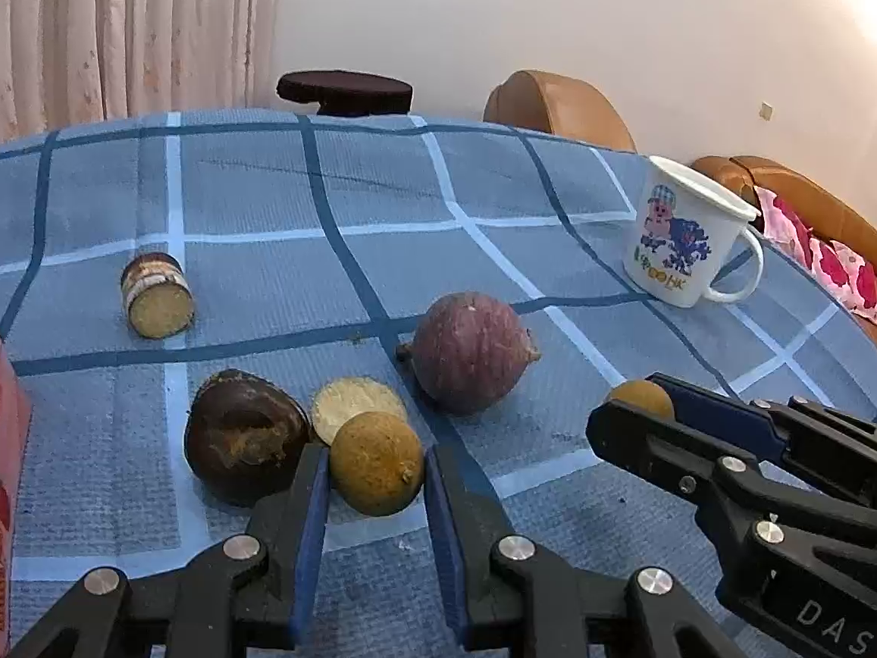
To fit around the brown round fruit at pixel x=377, y=451, the fingers should spread 2.3 centimetres.
Of the two, the brown round fruit at pixel x=377, y=451 and the dark fruit at pixel x=247, y=433, the one nearest the camera is the brown round fruit.
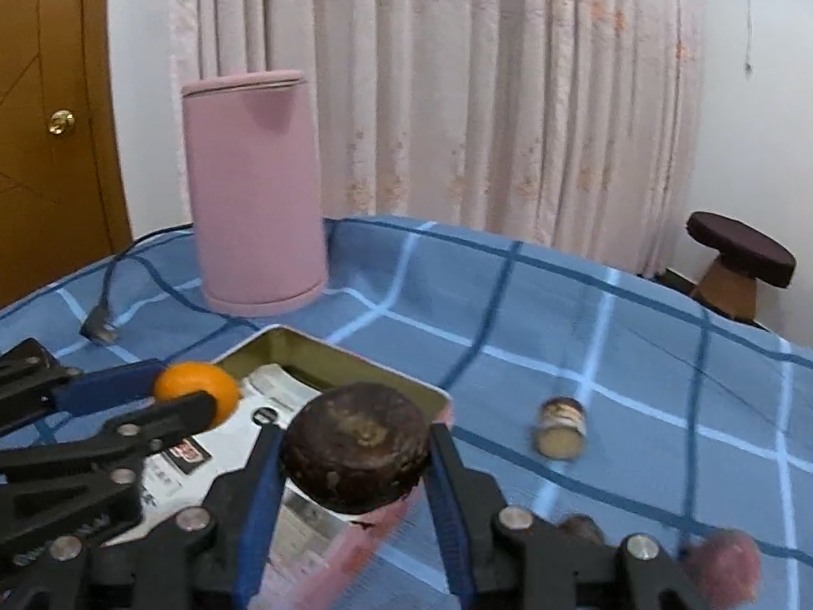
To fit around the dark brown round fruit at pixel x=354, y=448, the fingers should spread 3.7 centimetres.
